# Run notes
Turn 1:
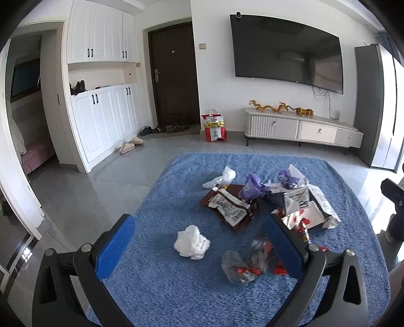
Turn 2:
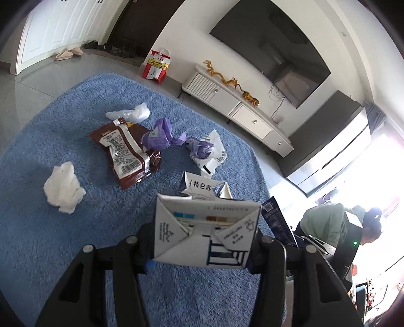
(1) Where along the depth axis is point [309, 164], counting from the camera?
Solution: 71.6 in
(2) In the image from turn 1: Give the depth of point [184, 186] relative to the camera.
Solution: 16.1 in
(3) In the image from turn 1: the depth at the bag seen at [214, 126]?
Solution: 70.1 in
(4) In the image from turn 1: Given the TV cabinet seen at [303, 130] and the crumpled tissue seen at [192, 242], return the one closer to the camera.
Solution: the crumpled tissue
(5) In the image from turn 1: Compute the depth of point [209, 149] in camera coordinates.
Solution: 69.0 in
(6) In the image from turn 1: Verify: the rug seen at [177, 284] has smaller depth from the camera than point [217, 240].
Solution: yes
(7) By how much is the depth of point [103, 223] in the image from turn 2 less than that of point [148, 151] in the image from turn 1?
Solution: 68.2 in
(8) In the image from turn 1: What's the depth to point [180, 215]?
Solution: 12.5 in
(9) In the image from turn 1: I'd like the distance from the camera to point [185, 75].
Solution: 88.3 in
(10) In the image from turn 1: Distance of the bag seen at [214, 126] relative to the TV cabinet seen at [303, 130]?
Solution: 42.3 in
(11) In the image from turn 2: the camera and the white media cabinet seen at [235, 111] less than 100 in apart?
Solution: yes
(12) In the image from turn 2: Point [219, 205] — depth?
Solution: 2.9 in
